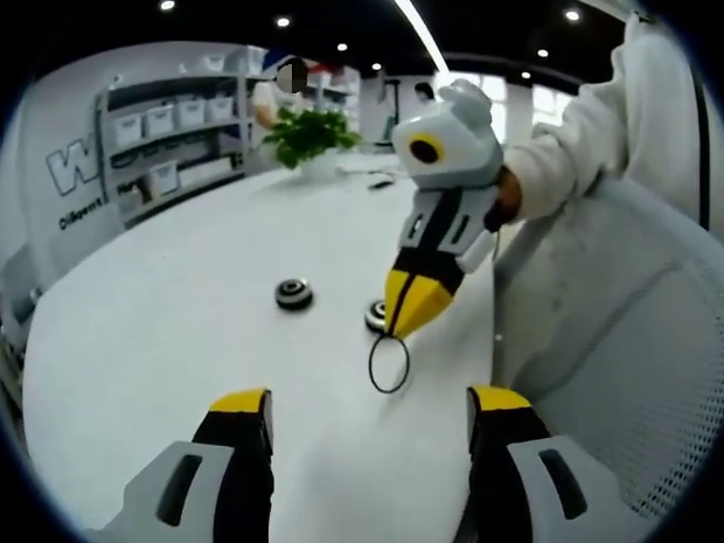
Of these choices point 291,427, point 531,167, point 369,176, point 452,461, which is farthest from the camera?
point 369,176

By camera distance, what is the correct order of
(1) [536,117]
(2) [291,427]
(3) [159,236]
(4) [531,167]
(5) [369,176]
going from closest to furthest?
(2) [291,427]
(4) [531,167]
(3) [159,236]
(5) [369,176]
(1) [536,117]

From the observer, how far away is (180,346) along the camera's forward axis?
209mm

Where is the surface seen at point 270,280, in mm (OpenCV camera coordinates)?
(-123, 12, 317)

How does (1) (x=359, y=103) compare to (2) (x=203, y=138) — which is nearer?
(2) (x=203, y=138)

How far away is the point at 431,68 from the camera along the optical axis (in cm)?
379.4

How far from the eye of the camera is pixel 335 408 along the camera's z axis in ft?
0.54

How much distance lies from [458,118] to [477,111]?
16 millimetres

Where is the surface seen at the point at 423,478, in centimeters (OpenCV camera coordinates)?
(3.9, 13.2, 11.4)

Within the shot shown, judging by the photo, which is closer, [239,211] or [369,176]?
[239,211]

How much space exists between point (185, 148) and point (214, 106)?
0.71m

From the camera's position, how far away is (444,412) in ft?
0.51

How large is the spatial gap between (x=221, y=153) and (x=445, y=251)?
314.9cm

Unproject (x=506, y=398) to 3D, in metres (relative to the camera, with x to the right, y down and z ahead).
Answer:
(0.060, 0.053, 0.081)

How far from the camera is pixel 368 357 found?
0.21m

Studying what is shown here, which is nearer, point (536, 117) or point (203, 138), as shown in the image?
point (203, 138)

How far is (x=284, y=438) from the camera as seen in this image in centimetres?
14.1

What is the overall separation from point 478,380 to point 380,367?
0.09 meters

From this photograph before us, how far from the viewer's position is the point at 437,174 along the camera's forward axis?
0.18 meters

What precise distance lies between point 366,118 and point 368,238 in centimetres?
520.8

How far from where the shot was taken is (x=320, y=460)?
0.13 metres

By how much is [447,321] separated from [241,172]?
2665mm

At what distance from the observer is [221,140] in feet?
7.62
